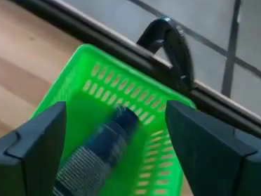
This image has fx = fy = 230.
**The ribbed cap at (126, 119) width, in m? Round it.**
0.02 m

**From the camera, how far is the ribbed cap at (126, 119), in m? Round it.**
0.20 m

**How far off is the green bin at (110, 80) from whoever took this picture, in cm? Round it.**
20 cm

